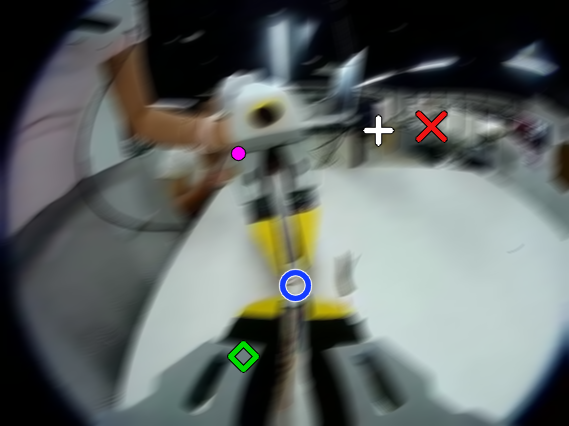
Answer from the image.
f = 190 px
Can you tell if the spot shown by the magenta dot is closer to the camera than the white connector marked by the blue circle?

No.

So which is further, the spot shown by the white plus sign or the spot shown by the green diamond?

The spot shown by the white plus sign.

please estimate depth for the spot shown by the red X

Approx. 3.75m.

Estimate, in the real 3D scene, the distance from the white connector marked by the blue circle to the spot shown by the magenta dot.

Approx. 0.14m.

